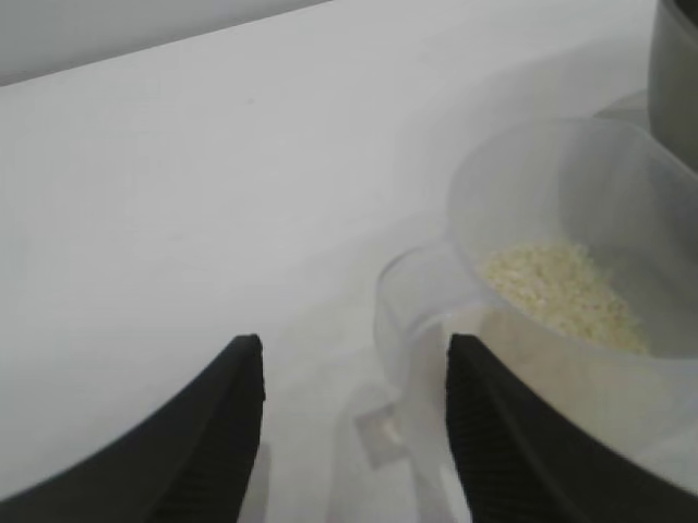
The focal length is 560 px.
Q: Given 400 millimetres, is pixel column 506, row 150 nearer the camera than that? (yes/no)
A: yes
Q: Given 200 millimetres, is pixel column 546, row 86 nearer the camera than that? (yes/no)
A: no
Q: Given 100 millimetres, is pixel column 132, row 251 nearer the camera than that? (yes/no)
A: no
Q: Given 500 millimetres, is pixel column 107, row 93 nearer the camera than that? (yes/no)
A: yes
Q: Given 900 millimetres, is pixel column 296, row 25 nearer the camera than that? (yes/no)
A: yes
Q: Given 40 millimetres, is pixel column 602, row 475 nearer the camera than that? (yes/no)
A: no
